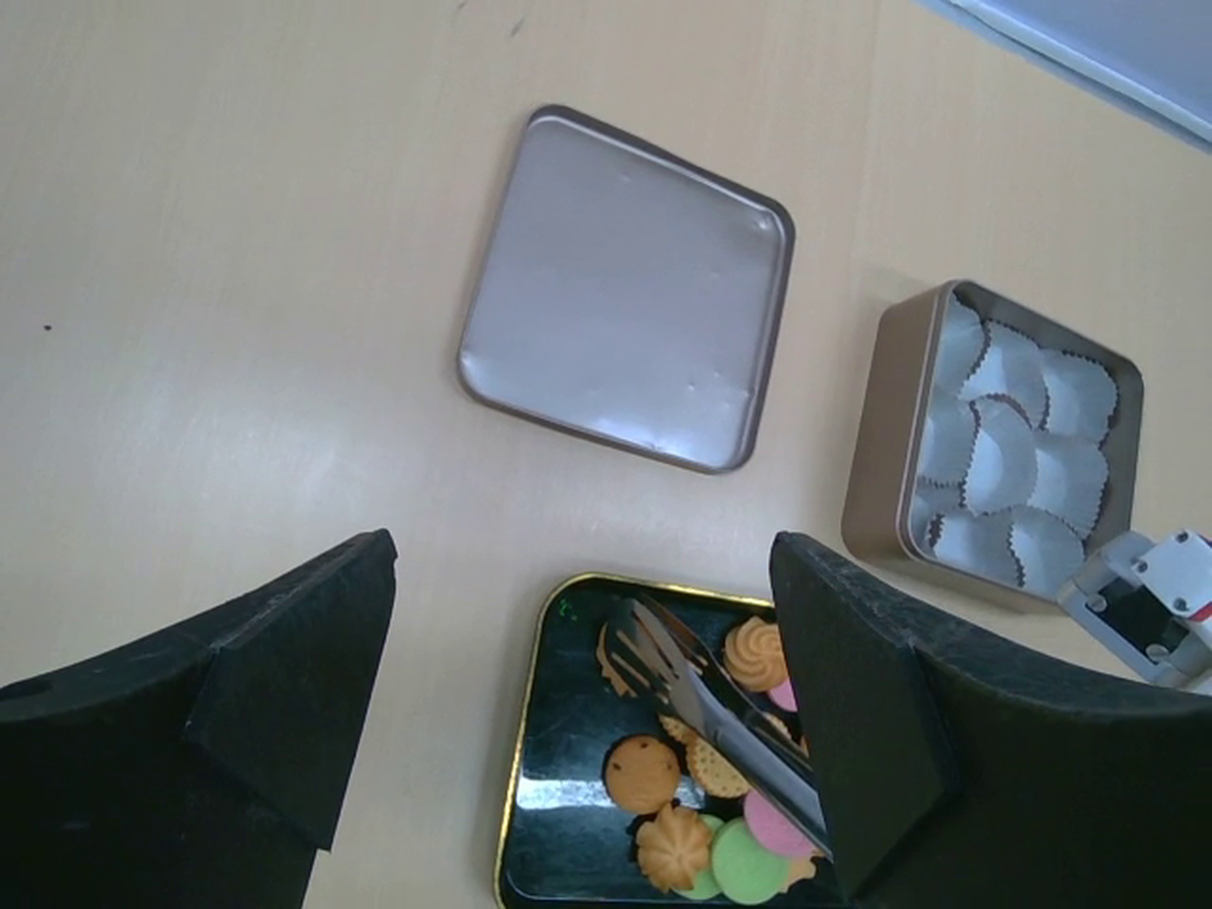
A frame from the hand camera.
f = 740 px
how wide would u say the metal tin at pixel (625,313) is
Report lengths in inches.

7.4 inches

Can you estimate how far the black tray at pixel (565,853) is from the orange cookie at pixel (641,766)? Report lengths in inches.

2.4 inches

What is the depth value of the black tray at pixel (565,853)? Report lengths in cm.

39.3 centimetres

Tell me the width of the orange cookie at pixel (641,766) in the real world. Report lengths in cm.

4.1 centimetres

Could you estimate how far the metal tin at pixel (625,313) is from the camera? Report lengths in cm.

44.5 centimetres

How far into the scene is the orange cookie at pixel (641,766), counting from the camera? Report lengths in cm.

40.3 centimetres

